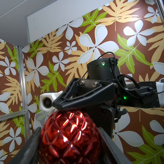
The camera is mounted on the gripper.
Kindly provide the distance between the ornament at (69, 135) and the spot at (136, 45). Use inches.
24.9 in.
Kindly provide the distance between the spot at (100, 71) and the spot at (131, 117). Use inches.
17.9 in.
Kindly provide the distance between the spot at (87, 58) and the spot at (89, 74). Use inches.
16.3 in.
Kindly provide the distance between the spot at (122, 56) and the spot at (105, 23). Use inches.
9.2 in.
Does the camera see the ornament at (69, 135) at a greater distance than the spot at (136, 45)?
No.
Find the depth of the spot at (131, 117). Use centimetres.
55.3 cm.
